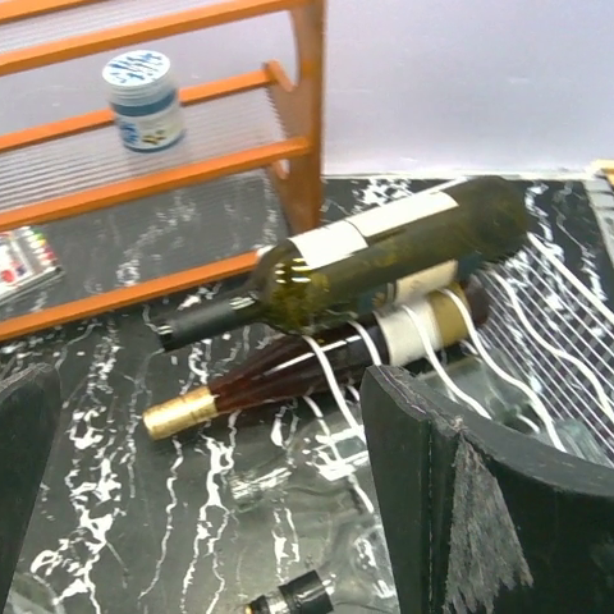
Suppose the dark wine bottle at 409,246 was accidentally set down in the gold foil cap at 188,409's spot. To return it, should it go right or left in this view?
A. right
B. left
A.
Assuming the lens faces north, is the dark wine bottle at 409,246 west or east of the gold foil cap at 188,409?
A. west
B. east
B.
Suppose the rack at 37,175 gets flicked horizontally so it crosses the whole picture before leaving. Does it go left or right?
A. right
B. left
A.
